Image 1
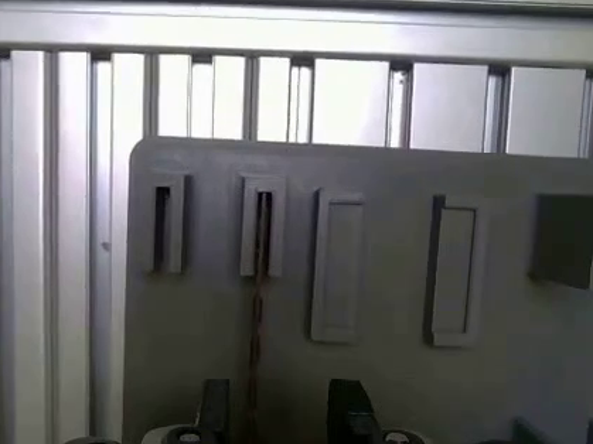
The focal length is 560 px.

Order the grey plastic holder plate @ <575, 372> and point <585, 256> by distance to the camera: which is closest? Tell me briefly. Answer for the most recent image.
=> Point <585, 256> is nearer the lens.
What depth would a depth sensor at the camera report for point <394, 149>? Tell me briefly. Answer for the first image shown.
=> Close to 22.3 centimetres.
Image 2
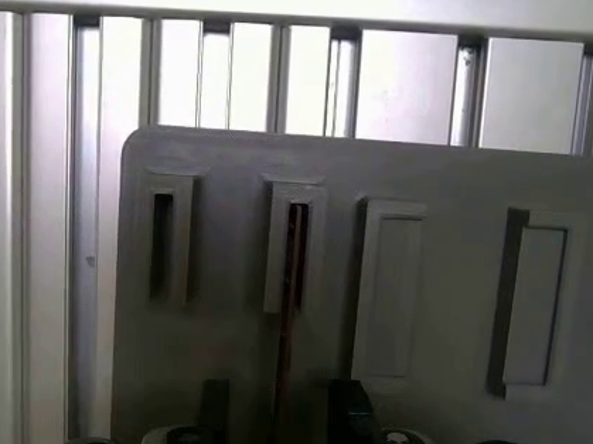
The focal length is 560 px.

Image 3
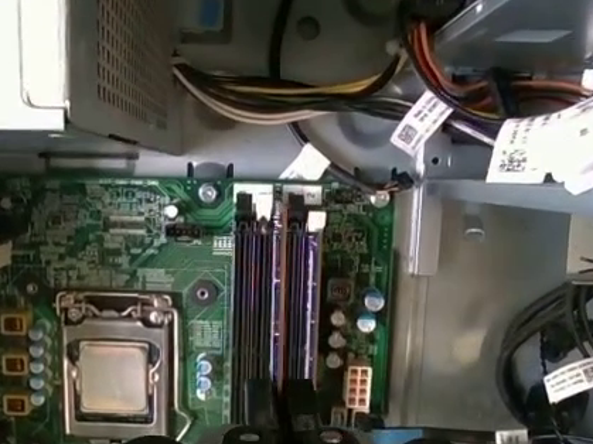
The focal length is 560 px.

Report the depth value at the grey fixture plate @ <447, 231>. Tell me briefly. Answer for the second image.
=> 17.5 centimetres, roughly.
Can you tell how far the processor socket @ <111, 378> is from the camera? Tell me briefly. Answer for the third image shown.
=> Approximately 23.3 centimetres.
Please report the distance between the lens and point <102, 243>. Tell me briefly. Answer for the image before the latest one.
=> I'd estimate 17.1 centimetres.
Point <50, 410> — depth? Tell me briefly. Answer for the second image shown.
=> Roughly 17.4 centimetres from the viewpoint.
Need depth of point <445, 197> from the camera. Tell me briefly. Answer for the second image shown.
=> It's 17.4 centimetres away.
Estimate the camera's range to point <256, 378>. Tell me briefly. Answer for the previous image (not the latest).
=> It's about 17.2 centimetres away.
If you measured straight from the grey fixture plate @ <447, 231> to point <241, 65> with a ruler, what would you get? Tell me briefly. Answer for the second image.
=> Roughly 8.0 centimetres in a straight line.
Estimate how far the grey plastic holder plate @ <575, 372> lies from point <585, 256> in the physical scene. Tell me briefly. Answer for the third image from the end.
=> The distance is about 6.4 centimetres.
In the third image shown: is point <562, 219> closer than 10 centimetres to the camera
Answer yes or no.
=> no
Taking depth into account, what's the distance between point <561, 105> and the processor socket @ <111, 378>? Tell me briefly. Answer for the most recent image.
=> About 22.1 centimetres, straight-line.
